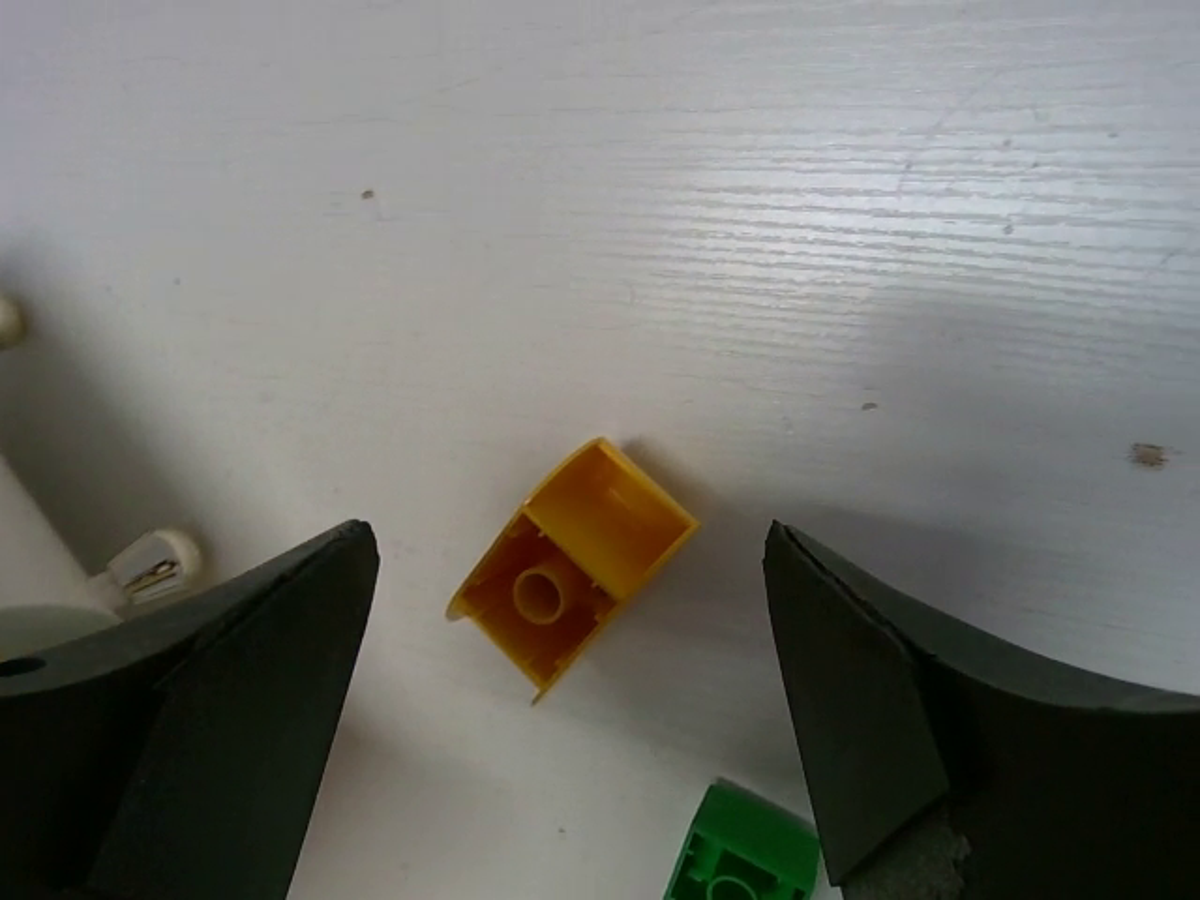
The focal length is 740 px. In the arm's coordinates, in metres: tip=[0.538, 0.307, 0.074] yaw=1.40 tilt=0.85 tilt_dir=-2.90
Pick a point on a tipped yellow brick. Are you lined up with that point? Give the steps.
Tipped yellow brick: pixel (572, 587)
Spot straight below the gripper: (598, 528)
Error right in the image ≈ -0.006 m
Error up in the image ≈ -0.014 m
Image right, in the arm's axes = (cos(yaw), sin(yaw)) = (cos(1.40), sin(1.40)) = (0.170, 0.985)
Image up, in the arm's axes = (-sin(yaw), cos(yaw)) = (-0.985, 0.170)
Move = error right × image right + error up × image up = -0.006 × (0.170, 0.985) + (-0.014) × (-0.985, 0.170) = (0.013, -0.008) m
Goal = tip + move = (0.538, 0.307) + (0.013, -0.008) = (0.551, 0.299) m
Length of the move = √(0.013² + (-0.008)²) = 0.015 m
Lined up (within 0.02 m)? 0.015 < 0.02, so yes
